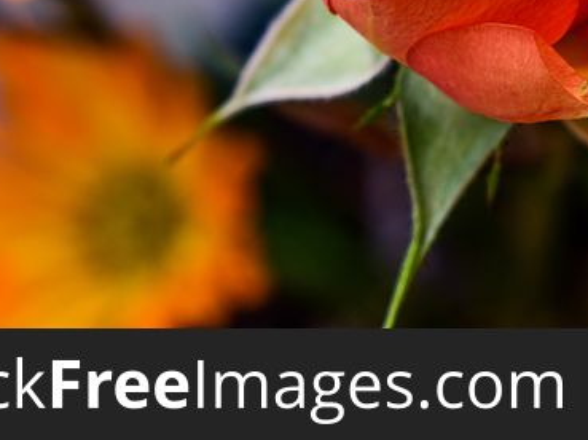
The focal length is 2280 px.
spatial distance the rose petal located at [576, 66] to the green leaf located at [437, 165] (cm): 1.8
